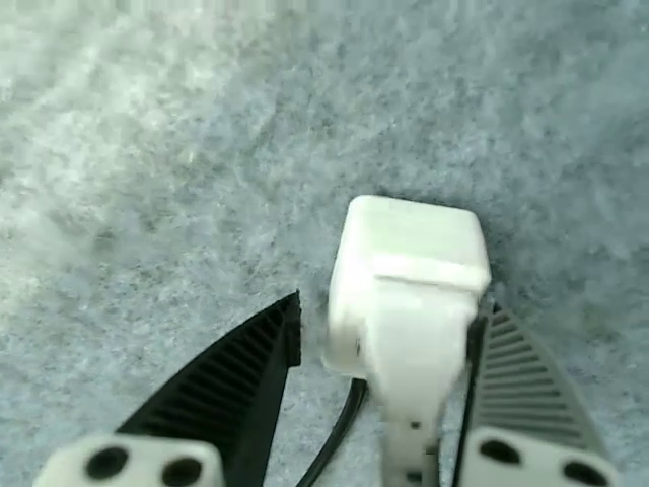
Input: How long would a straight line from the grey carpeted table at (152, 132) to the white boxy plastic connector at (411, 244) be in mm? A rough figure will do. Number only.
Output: 60
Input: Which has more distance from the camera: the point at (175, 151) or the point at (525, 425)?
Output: point at (175, 151)
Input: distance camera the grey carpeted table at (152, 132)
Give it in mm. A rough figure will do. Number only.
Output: 98
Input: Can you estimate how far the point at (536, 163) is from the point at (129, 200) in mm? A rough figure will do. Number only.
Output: 93
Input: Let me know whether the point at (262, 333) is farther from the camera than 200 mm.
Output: No.
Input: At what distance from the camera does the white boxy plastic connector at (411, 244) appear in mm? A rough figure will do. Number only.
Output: 97
